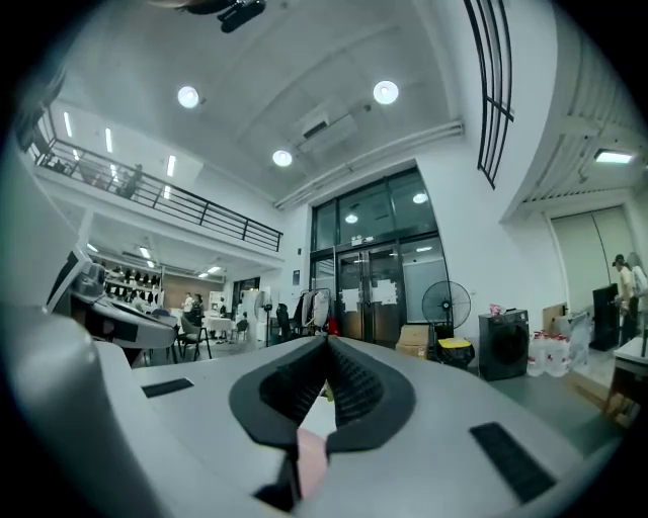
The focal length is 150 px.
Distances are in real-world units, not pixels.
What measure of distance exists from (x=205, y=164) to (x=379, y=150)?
561.5 cm

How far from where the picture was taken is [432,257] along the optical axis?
313.3 centimetres

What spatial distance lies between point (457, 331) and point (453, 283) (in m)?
0.932

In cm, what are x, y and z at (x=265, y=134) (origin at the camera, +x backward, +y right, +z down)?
(-410.7, -210.5, -433.0)

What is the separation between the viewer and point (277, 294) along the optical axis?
5377 mm

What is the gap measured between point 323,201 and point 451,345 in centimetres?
554.3

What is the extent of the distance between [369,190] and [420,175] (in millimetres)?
1628

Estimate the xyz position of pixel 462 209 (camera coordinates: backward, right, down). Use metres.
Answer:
(-2.636, 2.921, -1.138)

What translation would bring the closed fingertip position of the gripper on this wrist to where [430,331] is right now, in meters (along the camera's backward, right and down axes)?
(-2.546, 2.104, 1.366)

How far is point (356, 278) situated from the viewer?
413.8 cm

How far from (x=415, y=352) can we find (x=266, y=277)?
570.5 cm

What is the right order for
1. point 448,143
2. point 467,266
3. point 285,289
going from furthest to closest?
point 285,289
point 448,143
point 467,266

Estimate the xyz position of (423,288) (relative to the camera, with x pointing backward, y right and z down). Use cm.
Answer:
(-311.5, 214.6, 60.4)

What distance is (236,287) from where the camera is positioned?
7.685 metres

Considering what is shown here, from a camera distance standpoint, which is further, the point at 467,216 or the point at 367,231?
the point at 367,231

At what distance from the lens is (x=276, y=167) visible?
17.825ft

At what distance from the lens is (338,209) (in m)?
5.187

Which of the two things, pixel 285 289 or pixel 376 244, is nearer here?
pixel 376 244

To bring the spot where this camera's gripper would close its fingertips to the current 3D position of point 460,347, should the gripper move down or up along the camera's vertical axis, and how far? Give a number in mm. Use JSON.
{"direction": "down", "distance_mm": 1146}

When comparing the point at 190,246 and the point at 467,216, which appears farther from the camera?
the point at 190,246

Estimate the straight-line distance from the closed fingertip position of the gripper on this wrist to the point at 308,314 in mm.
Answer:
4166

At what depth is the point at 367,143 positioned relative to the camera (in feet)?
14.152

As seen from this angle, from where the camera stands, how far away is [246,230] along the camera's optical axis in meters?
4.861

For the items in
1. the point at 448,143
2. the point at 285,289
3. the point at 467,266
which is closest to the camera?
the point at 467,266

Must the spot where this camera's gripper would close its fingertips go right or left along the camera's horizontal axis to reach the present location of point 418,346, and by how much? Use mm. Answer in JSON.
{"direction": "right", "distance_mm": 1505}

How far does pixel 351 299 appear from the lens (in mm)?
4076

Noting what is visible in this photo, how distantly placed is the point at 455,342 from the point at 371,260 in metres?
2.683
